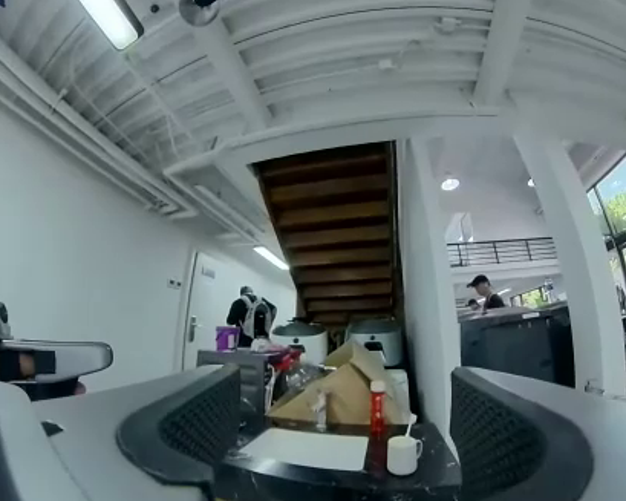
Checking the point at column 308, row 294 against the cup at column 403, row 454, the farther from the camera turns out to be the point at column 308, row 294.
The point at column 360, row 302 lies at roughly 294 cm from the camera.
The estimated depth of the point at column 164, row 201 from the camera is 220 cm.
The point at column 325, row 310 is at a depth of 307 cm.
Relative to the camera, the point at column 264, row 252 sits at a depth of 363 cm.
